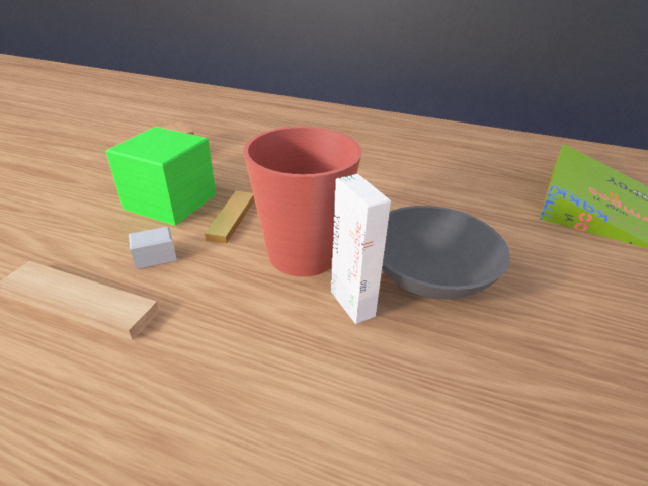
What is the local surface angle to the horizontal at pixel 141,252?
89 deg
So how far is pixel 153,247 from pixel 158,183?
6 centimeters
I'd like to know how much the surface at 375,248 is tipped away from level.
90 deg
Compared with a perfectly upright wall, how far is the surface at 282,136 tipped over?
8 deg
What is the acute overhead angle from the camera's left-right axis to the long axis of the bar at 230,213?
78 deg
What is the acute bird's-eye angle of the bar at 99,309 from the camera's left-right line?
20 deg
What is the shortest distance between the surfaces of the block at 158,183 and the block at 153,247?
3 centimeters
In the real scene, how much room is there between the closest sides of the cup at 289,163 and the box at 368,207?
1 centimeter
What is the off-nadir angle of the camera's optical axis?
53 deg
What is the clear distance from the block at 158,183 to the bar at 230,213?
2 centimeters
